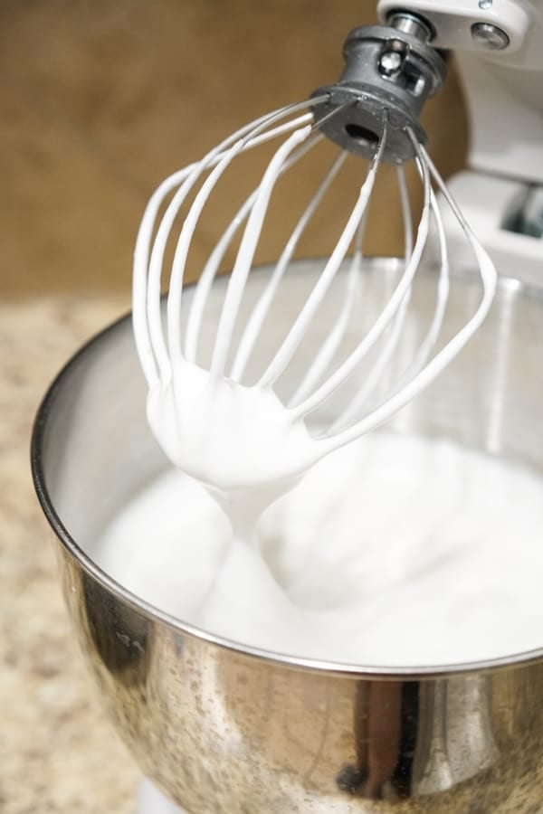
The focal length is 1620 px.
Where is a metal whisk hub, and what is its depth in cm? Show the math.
Position in the image: (382, 89)
Endpoints: (351, 152), (414, 22)
Size in the image = sqrt((414 - 351)**2 + (152 - 22)**2) = 144 px
Actual size ~ 4.5 cm
Distance = focal length * actual size / size in the image = 1620 * 4.5 / 144 = 50.6 cm
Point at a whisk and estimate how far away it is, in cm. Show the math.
Position in the image: (220, 389)
Endpoints: (202, 479), (419, 20)
Size in the image = sqrt((419 - 202)**2 + (479 - 20)**2) = 508 px
Actual size ~ 16.2 cm
Distance = focal length * actual size / size in the image = 1620 * 16.2 / 508 = 51.7 cm
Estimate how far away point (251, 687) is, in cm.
45.7
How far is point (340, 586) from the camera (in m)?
0.62
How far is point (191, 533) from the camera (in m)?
0.64
